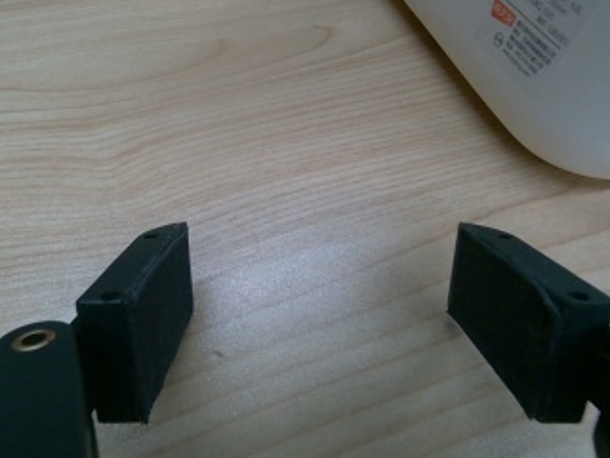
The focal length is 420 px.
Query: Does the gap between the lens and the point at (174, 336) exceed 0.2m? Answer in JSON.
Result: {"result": false}
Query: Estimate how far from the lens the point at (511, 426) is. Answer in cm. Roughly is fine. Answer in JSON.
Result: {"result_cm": 10}
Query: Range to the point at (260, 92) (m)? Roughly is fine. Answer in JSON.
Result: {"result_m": 0.15}
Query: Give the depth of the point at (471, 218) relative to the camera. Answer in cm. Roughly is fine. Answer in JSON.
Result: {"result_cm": 13}
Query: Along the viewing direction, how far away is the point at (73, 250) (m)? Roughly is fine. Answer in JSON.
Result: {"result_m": 0.11}
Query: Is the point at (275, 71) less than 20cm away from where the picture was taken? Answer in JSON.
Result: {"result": true}
